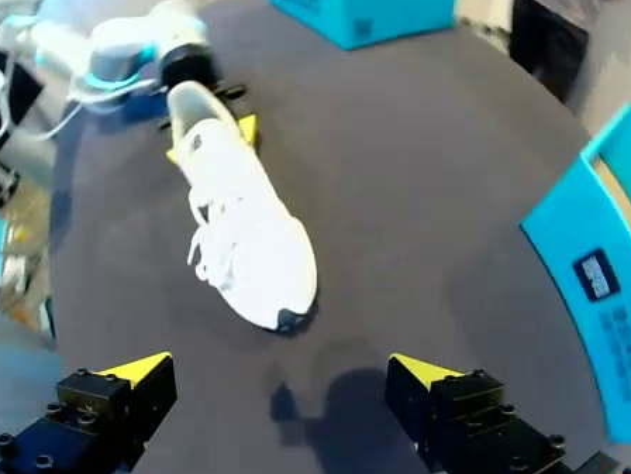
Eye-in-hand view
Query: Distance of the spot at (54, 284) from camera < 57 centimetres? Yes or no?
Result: yes
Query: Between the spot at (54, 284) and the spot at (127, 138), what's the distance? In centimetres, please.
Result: approximately 29.1 centimetres
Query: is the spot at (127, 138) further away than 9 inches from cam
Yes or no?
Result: yes
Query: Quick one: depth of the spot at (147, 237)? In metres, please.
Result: approximately 0.350 metres
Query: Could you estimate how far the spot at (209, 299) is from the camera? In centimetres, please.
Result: approximately 31.0 centimetres
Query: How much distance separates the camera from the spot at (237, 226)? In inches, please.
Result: approximately 9.8 inches
